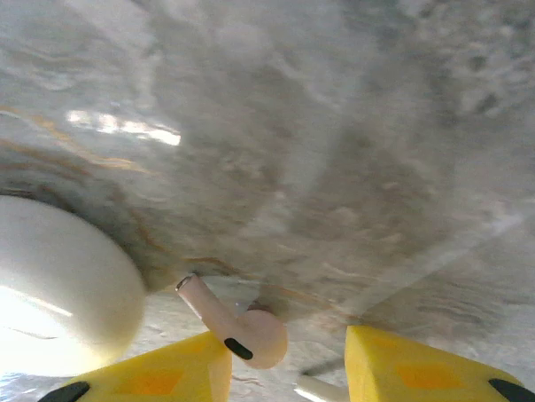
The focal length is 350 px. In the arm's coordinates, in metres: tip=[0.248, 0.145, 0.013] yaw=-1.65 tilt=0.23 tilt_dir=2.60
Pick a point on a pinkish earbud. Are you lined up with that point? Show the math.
Pinkish earbud: at (252, 335)
Spot straight below the gripper: (288, 344)
Error right in the picture ≈ -0.008 m
Error up in the picture ≈ 0.010 m
Picture right, in the arm's axes = (cos(yaw), sin(yaw)) = (cos(-1.65), sin(-1.65)) = (-0.079, -0.997)
Picture up, in the arm's axes = (-sin(yaw), cos(yaw)) = (0.997, -0.079)
Move = error right × picture right + error up × picture up = -0.008 × (-0.079, -0.997) + 0.010 × (0.997, -0.079) = (0.011, 0.007) m
Goal = tip + move = (0.248, 0.145) + (0.011, 0.007) = (0.259, 0.152) m
Distance to move = √(0.011² + 0.007²) = 0.013 m
Lined up (within 0.02 m)? 0.013 < 0.02, so yes
